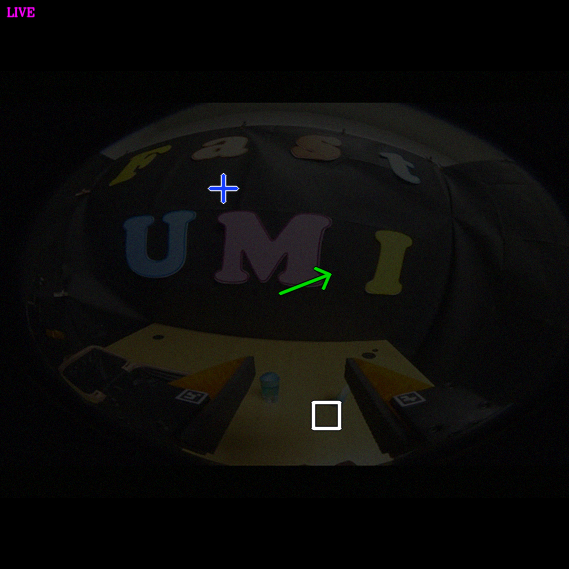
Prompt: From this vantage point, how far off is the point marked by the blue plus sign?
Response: ~51.5 cm.

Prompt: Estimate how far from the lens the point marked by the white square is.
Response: ~30.6 cm.

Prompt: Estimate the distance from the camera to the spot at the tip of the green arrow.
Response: ~61.2 cm.

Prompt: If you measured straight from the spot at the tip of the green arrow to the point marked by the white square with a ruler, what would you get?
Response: ~50.5 cm.

